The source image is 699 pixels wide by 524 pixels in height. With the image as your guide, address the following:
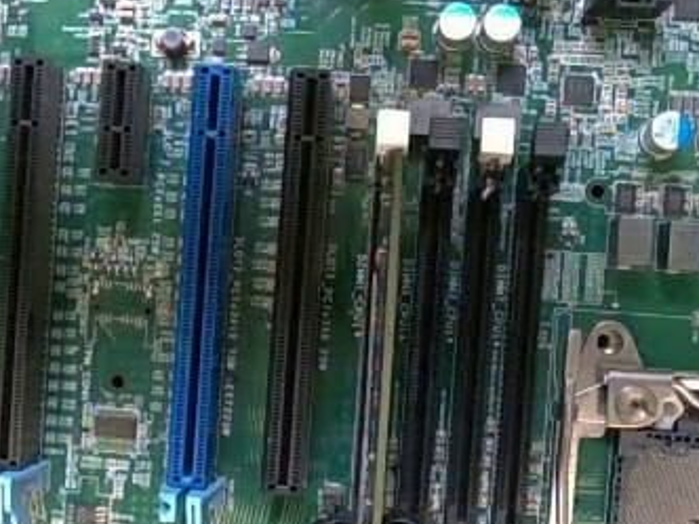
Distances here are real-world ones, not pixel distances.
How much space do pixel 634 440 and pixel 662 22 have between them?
90 mm

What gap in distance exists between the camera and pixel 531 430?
17.8 cm

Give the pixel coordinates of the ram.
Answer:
(380,346)

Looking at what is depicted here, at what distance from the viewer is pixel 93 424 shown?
18.2cm

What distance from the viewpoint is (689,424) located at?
6.98 inches

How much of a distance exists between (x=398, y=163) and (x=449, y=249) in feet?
0.078

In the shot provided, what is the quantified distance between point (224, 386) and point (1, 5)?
0.101 meters

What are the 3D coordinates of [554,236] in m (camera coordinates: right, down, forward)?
(0.044, -0.005, 0.182)

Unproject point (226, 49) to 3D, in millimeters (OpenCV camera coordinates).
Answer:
(-27, -47, 185)

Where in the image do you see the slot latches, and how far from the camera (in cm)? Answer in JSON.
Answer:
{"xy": [396, 127], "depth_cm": 16.5}

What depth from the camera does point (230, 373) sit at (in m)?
0.182

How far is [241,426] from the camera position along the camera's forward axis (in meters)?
0.181

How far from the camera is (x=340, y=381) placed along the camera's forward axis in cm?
18.1

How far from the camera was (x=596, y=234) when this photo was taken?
0.182m

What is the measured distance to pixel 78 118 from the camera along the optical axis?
0.186 metres

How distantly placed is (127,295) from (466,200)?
77 millimetres
